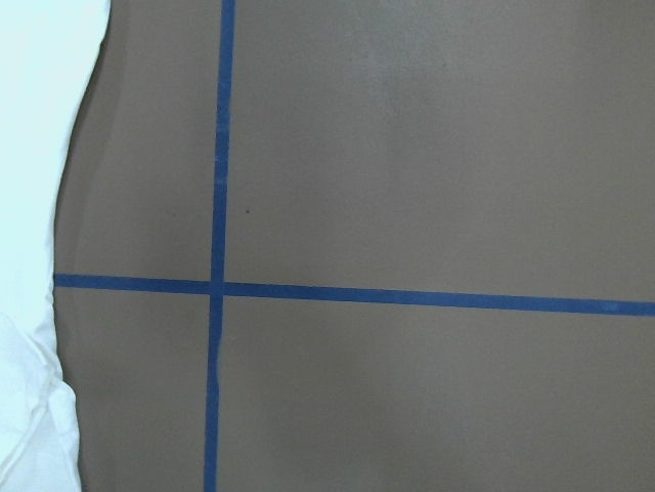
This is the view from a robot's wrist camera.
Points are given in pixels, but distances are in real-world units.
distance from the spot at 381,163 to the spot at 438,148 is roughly 4.1 cm
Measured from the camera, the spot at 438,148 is 33.4 cm away.
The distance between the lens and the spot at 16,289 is 34.8 cm.
